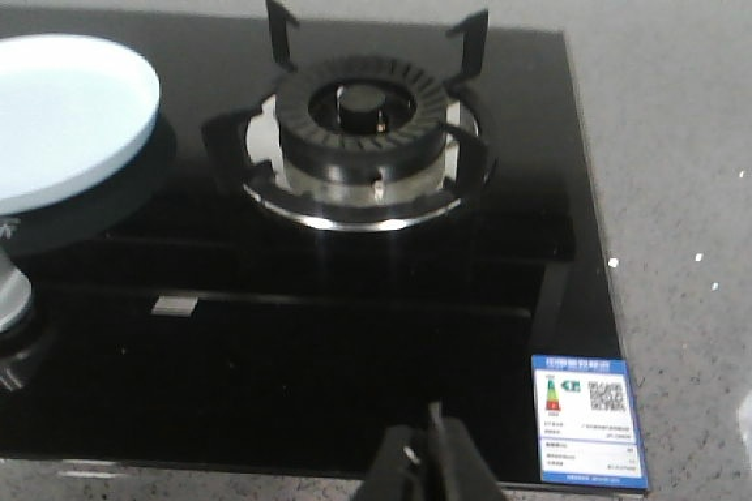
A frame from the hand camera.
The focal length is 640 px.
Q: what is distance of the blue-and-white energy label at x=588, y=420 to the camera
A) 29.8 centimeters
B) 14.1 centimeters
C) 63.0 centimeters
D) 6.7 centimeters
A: A)
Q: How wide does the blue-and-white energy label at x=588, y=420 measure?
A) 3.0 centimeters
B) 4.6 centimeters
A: B)
